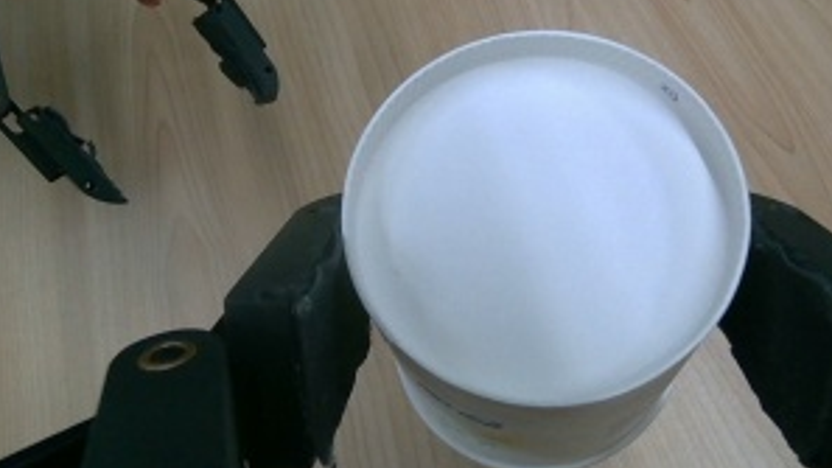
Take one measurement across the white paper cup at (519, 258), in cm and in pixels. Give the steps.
Physical size ≈ 5.1 cm
Opposite edges: (378, 327), (736, 153)
Size in the image = sqrt((736 - 378)^2 + (327 - 153)^2) = 398 px
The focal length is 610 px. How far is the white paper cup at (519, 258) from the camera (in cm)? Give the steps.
Distance from the camera = focal length * physical size / size in the image = 610 * 5.1 / 398 = 7.8 cm
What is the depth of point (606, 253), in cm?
7.7
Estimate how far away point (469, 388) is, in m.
0.070
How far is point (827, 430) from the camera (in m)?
0.072
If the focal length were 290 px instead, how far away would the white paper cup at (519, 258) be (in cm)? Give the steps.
Distance from the camera = focal length * physical size / size in the image = 290 * 5.1 / 398 = 3.7 cm
